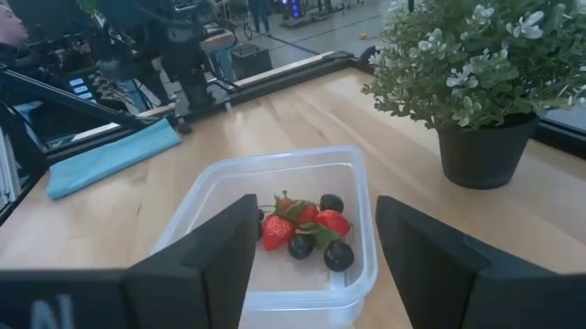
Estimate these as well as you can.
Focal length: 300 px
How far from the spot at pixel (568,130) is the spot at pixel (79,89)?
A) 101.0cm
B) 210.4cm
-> B
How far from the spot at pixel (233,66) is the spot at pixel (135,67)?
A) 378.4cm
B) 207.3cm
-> B
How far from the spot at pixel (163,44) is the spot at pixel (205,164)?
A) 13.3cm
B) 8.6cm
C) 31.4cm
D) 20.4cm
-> D
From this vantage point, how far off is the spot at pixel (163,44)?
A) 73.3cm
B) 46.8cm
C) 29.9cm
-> B
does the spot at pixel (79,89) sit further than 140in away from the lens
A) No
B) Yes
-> A
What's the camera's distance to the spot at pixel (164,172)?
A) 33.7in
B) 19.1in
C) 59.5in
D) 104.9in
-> B
